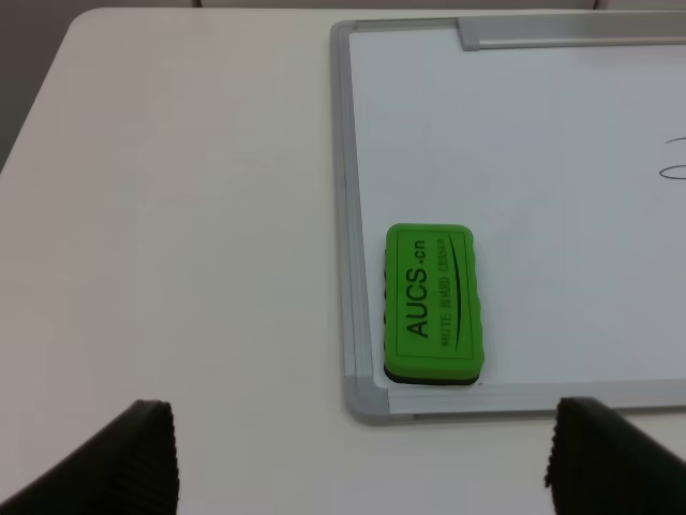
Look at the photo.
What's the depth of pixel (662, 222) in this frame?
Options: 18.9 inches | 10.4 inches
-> 18.9 inches
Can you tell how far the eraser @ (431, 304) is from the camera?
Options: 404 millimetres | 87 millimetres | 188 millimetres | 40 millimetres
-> 404 millimetres
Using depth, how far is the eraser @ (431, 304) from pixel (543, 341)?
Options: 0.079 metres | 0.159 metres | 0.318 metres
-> 0.079 metres
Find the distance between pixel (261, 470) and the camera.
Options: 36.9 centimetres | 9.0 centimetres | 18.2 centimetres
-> 36.9 centimetres
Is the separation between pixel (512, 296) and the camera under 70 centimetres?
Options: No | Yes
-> Yes
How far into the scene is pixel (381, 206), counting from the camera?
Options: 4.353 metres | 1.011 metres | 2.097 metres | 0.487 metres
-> 0.487 metres
